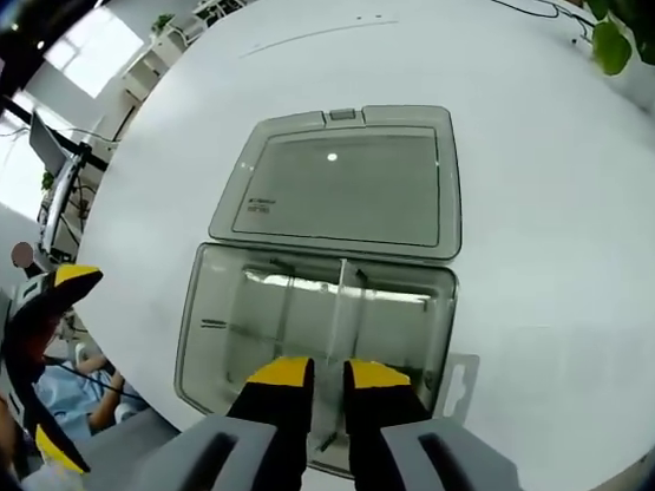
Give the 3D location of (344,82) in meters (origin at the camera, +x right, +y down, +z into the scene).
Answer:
(0.017, -0.176, 0.227)

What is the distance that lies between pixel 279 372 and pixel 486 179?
17.8 cm

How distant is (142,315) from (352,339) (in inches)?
9.95

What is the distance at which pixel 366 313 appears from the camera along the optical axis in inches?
5.97

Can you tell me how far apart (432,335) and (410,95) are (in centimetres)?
20.5

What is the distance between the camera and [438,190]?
135 mm

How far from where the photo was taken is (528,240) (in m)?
0.128

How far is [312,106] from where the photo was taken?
228 mm

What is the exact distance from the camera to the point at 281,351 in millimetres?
162

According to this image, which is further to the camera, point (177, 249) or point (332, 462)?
point (177, 249)

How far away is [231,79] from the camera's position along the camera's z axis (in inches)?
12.62

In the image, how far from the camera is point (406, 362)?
134 mm

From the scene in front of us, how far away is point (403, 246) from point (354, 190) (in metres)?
0.050

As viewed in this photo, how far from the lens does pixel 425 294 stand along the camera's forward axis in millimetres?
143

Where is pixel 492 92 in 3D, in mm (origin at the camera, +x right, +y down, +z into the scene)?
(158, -148, 167)

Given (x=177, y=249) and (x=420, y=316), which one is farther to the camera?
(x=177, y=249)

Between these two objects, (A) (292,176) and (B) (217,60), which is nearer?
(A) (292,176)
